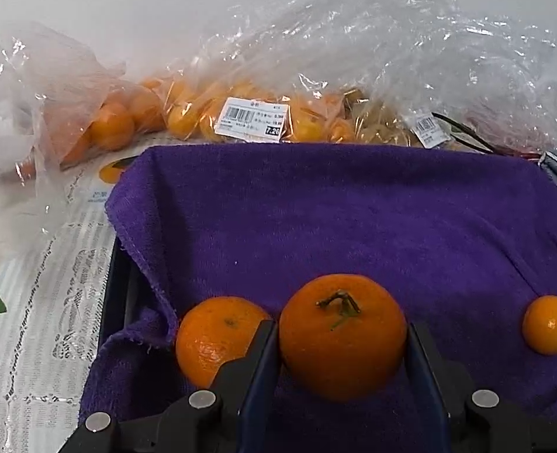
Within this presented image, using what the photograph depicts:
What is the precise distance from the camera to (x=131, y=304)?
0.14 meters

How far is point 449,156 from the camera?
0.844 feet

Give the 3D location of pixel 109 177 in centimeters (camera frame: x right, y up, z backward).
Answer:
(-13.1, 3.7, -25.2)

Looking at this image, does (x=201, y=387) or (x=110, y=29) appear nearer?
(x=201, y=387)

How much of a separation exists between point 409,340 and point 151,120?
0.29m

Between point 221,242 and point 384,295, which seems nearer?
point 384,295

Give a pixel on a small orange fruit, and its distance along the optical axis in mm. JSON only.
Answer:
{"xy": [550, 324], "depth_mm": 141}

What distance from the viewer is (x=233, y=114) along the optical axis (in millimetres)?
294

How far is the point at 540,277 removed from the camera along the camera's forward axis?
19.5 centimetres

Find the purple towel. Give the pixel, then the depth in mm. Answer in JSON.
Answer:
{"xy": [348, 218], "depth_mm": 233}

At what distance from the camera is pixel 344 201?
245 mm

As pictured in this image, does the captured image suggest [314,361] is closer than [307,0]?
Yes

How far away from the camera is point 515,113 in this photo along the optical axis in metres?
0.34

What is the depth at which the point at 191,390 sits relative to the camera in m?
0.14

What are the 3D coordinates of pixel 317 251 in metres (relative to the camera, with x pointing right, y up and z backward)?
(0.022, -0.014, -0.206)

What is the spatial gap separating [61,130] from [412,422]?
0.923 ft

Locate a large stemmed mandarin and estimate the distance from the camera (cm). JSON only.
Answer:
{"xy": [342, 345], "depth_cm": 9.9}

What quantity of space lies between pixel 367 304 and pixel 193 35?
0.33 m

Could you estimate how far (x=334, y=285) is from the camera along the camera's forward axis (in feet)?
0.37

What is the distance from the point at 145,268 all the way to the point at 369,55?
29.7 centimetres
